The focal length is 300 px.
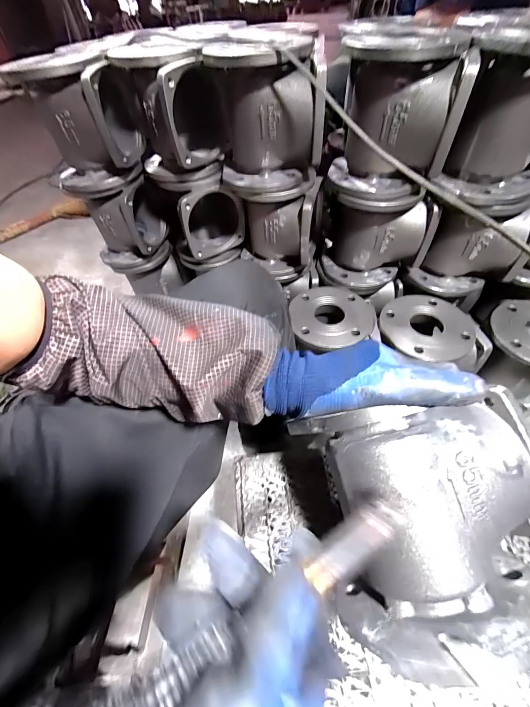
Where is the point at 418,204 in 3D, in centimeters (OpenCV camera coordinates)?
(29.3, -28.4, 58.0)

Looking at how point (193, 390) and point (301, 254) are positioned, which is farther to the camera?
point (301, 254)

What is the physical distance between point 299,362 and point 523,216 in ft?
1.860

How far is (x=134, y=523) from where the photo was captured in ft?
0.960

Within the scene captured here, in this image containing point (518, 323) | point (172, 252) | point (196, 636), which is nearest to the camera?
point (196, 636)

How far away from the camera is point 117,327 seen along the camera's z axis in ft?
0.799

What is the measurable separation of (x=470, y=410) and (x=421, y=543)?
13.5 centimetres

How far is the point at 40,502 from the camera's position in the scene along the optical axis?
0.269 meters

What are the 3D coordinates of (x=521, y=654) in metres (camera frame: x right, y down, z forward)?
(0.174, 0.204, 0.207)

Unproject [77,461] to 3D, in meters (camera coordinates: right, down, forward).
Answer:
(-0.174, 0.100, 0.282)

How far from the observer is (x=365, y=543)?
0.185 m

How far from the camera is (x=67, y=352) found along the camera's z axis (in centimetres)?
22.3

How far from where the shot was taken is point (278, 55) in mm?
433

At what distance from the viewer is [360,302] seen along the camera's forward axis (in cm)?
67.3

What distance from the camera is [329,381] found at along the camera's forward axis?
0.776ft

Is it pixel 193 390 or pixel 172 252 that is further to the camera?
pixel 172 252

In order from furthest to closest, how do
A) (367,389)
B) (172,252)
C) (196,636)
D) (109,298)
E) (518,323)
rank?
1. (172,252)
2. (518,323)
3. (109,298)
4. (367,389)
5. (196,636)

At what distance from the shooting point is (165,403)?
10.29 inches

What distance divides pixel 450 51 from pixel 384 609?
2.160 feet

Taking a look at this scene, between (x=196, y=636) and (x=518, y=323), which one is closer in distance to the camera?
(x=196, y=636)

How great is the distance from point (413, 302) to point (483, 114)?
31.6 cm

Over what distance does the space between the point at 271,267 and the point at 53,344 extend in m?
0.586

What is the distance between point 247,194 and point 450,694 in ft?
2.448
